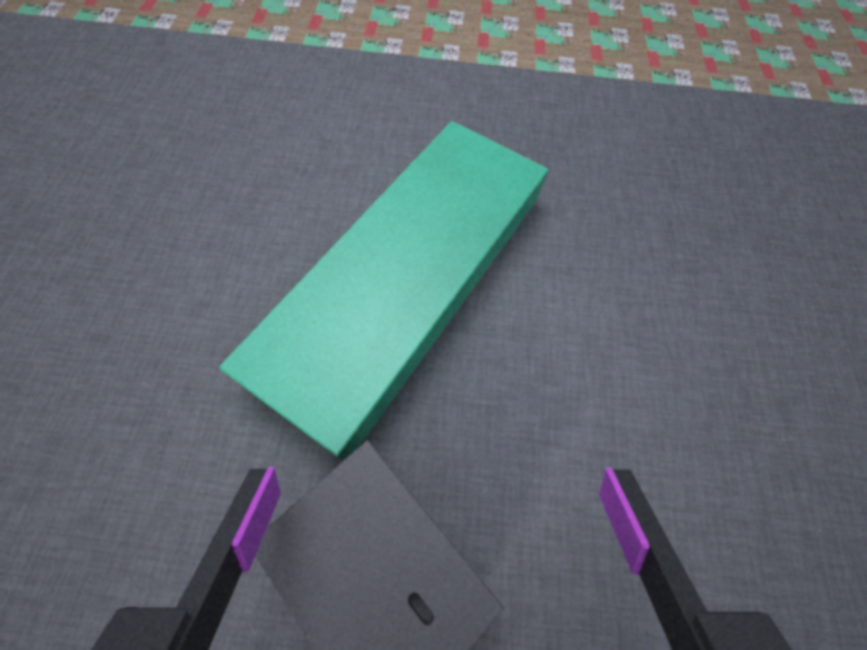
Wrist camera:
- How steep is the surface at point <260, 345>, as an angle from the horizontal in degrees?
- 0°.
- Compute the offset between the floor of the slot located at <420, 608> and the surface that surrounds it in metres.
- 0.008 m.
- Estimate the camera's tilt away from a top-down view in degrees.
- 24°.
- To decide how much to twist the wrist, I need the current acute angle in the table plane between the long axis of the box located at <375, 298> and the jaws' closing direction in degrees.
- 56°.
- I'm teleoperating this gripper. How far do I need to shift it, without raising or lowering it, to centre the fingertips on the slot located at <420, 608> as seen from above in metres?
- 0.040 m.
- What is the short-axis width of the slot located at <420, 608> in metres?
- 0.004 m.
